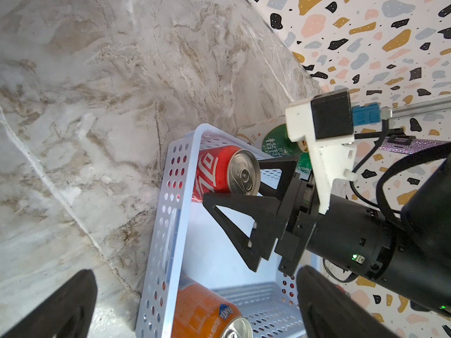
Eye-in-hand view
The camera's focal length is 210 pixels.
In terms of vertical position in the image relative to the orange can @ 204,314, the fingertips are further up.
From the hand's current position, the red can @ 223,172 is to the right.
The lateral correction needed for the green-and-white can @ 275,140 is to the right.
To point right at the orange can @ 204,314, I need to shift 0.01 metres right and 0.14 metres down.
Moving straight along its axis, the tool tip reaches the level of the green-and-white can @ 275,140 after 0.23 metres.
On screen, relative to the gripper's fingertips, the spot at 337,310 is lower.
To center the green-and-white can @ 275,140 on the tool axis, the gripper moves 0.12 metres right and 0.03 metres down.
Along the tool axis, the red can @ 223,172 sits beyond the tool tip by 0.12 metres.
